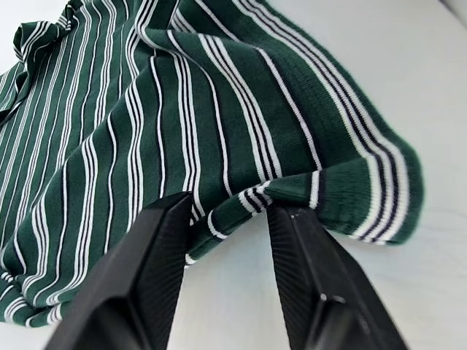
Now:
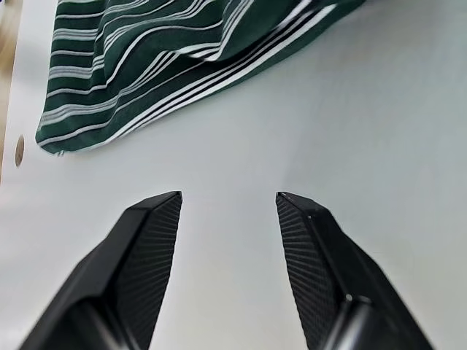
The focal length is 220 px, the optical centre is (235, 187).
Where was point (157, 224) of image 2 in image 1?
on the gripper
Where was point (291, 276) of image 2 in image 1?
on the gripper
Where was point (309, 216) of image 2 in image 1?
on the gripper
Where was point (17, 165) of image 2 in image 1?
out of view
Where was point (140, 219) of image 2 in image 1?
on the gripper
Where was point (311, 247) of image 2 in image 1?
on the gripper
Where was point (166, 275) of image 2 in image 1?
on the gripper
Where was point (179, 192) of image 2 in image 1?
on the gripper
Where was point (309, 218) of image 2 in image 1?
on the gripper
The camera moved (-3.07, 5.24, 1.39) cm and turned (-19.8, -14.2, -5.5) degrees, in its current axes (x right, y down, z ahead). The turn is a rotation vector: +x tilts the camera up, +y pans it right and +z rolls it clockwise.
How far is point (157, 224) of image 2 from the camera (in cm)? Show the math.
Match in image 1: it moves with the camera, so can't triangulate
Estimated depth ≈ 7.3 cm
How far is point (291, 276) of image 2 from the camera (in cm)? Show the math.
Match in image 1: it moves with the camera, so can't triangulate
Estimated depth ≈ 8.3 cm
